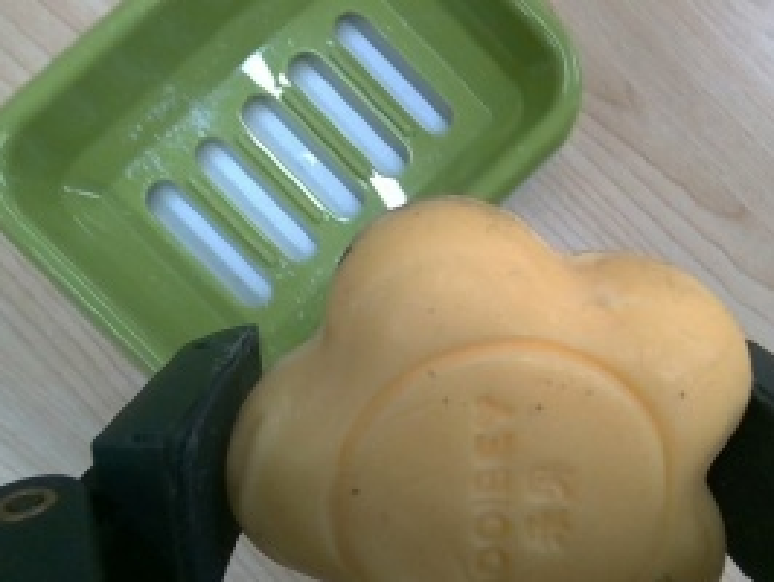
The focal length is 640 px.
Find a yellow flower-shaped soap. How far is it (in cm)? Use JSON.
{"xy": [478, 440], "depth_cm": 6.5}
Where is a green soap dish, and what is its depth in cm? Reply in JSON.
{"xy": [231, 123], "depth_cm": 17.2}
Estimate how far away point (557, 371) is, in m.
0.064
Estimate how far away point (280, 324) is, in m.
0.174
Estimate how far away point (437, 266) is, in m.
0.066
